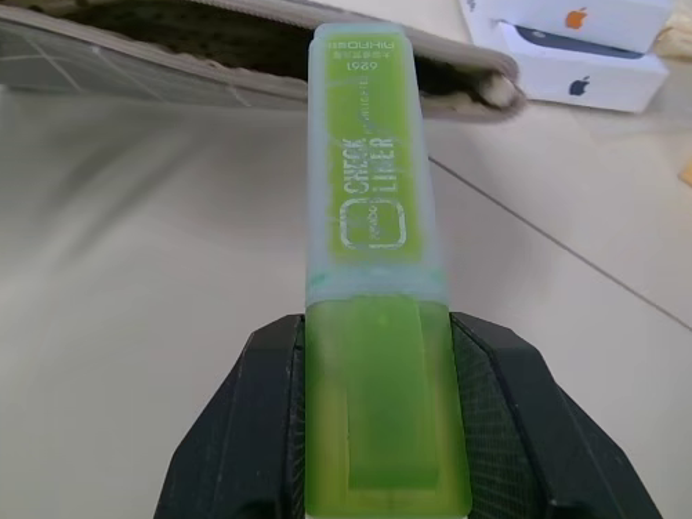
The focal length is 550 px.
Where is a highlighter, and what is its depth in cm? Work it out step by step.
Location: (377, 283)
Edge pixels: (307, 275), (444, 274)
Apparent size = sqrt((444 - 307)**2 + (275 - 274)**2) = 137 px
True size ~ 2.4 cm
Distance from the camera = focal length * true size / apparent size = 550 * 2.4 / 137 = 9.6 cm
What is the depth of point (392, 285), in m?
0.09
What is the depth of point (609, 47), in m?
0.31
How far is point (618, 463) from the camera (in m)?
0.06
